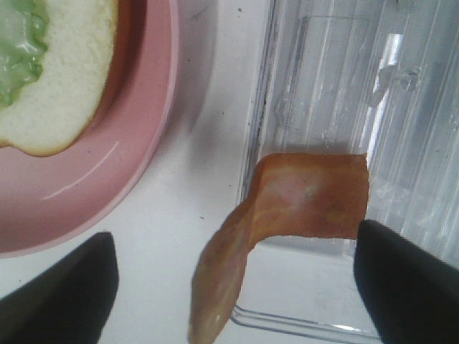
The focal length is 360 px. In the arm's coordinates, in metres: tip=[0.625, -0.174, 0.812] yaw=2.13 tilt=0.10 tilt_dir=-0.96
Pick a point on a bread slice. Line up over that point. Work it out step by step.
Bread slice: pixel (54, 107)
Spot straight below the gripper: (230, 252)
Offset right in the image ≈ -0.076 m
Offset up in the image ≈ 0.037 m
Image right, in the arm's axes = (cos(yaw), sin(yaw)) = (cos(2.13), sin(2.13)) = (-0.531, 0.848)
Image up, in the arm's axes = (-sin(yaw), cos(yaw)) = (-0.848, -0.531)
Move = offset right × image right + offset up × image up = -0.076 × (-0.531, 0.848) + 0.037 × (-0.848, -0.531) = (0.009, -0.084) m
New position = tip + move = (0.625, -0.174) + (0.009, -0.084) = (0.634, -0.258) m
Distance to move = √(0.009² + (-0.084)²) = 0.084 m
Lined up before moving (within 0.02 m)? 0.084 ≥ 0.02, so no
